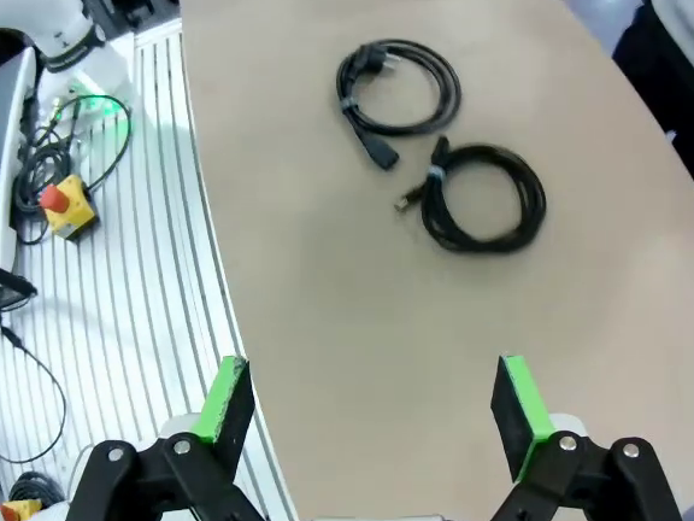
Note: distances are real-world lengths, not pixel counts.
The Euclidean distance from point (x=478, y=218) to point (x=305, y=263) measures 18.8 cm.
Of point (x=471, y=218) and point (x=269, y=69), the more distant from the viewpoint is point (x=269, y=69).
The scene depth at point (x=499, y=317) is 41.0 cm.
In camera coordinates, point (x=478, y=218) has a depth of 44.5 cm.
From where the picture was taken, point (x=233, y=265) is about 44.8 cm away.
